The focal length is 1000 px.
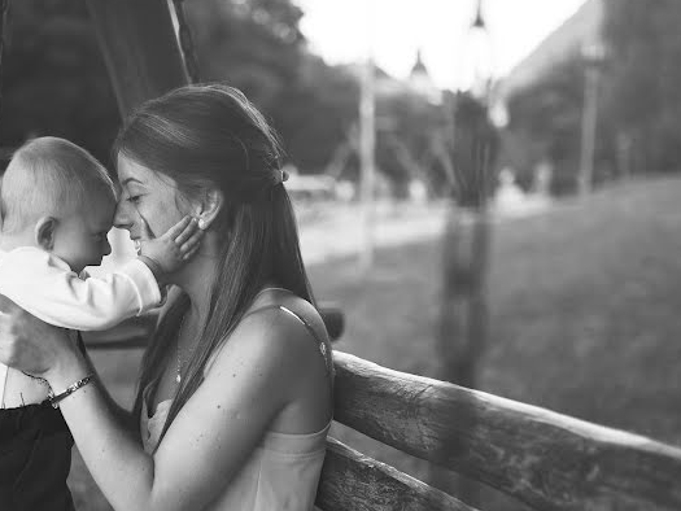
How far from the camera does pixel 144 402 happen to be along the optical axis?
2251 mm

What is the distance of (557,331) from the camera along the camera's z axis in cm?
1148

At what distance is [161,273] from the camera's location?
6.68 feet

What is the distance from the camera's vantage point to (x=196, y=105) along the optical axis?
2063mm

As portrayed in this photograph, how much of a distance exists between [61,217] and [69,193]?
0.05 metres

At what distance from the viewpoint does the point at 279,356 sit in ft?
6.34

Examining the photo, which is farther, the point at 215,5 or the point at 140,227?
the point at 215,5

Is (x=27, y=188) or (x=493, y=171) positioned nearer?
(x=493, y=171)

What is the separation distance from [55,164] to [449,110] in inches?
51.0

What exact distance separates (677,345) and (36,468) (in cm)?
944

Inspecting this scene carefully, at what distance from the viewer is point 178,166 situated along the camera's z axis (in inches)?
80.2

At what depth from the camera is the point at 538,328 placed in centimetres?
1163

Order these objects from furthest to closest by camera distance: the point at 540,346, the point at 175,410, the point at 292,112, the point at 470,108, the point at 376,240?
the point at 292,112 > the point at 376,240 > the point at 540,346 > the point at 175,410 > the point at 470,108

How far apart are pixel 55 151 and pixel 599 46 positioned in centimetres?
3207

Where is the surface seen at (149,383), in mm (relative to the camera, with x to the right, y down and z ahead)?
(-440, 295, 2267)

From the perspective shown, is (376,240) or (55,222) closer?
(55,222)

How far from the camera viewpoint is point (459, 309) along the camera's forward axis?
3.37ft

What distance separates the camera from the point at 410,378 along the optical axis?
7.10ft

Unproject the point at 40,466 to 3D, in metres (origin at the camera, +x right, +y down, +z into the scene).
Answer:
(-0.64, 0.45, 2.08)

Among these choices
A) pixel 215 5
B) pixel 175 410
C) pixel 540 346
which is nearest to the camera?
pixel 175 410

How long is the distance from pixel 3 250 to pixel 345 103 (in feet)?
178

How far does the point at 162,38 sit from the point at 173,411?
174 centimetres

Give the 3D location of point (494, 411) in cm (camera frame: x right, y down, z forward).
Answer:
(27, 27, 174)
